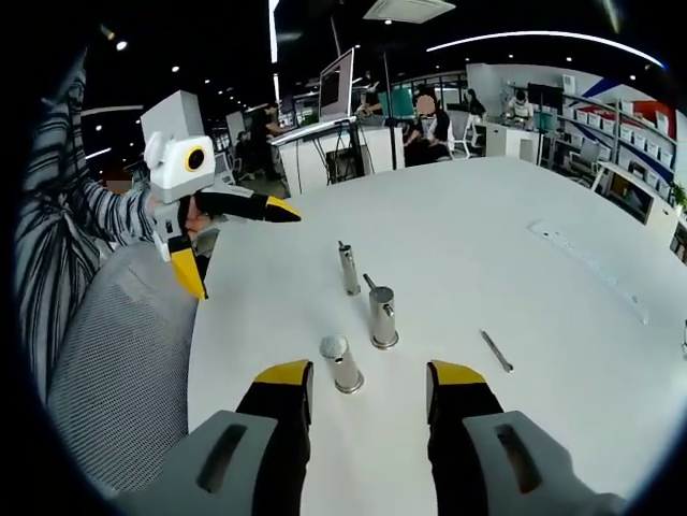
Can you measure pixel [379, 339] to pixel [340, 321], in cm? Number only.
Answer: 5.6
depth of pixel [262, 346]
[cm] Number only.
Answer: 22.7
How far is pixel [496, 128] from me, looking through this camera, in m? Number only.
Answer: 2.465
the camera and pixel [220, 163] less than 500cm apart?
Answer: yes
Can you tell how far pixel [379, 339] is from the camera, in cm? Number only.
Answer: 20.5
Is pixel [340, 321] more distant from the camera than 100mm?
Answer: yes
